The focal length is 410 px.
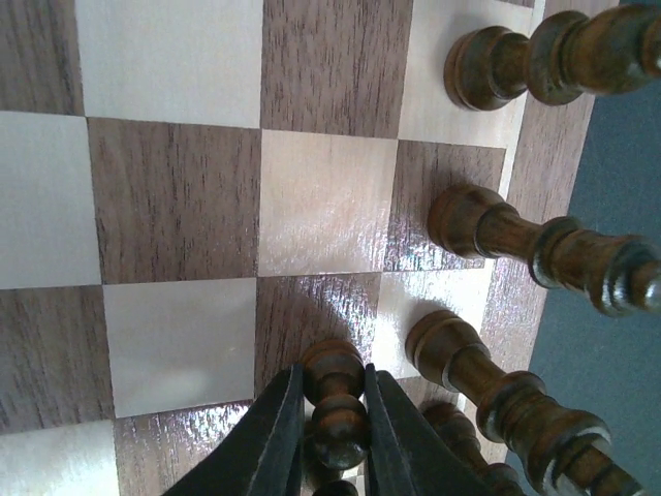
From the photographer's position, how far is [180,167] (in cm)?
7.6

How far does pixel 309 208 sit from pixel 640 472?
24.7 centimetres

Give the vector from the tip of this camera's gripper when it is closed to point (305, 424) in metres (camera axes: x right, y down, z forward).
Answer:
(-0.007, 0.009, 0.002)

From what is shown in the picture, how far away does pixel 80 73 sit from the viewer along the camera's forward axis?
0.218 feet

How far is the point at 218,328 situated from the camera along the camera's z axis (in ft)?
0.287

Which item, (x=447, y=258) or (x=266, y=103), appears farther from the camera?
(x=447, y=258)

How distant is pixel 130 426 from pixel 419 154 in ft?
0.287

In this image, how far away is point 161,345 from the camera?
0.085m

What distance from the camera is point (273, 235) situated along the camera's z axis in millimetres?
85

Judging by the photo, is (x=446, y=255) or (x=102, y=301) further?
(x=446, y=255)

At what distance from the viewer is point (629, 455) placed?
0.673ft

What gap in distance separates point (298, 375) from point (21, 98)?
0.230 ft

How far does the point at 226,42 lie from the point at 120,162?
29mm

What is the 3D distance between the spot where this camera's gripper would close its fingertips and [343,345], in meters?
0.011

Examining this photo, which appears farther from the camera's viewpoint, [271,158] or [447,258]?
[447,258]

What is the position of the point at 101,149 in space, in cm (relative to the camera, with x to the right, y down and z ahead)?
(-4.0, -1.8, 7.1)

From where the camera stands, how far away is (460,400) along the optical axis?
4.67 inches

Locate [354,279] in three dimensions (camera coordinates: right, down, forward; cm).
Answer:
(0.5, 0.7, 9.5)

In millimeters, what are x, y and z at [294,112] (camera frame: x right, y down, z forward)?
(-7, -27, 80)

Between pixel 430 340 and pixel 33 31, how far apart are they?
9.8cm

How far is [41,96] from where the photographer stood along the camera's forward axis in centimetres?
6.6

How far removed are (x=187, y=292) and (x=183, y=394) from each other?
0.024 meters

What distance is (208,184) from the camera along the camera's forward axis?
0.078 m

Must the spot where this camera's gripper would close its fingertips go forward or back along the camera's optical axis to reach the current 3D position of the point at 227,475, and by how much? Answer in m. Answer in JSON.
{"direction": "back", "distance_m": 0.044}

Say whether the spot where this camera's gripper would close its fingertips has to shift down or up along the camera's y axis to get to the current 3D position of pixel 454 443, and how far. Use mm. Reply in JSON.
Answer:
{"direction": "down", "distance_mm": 18}
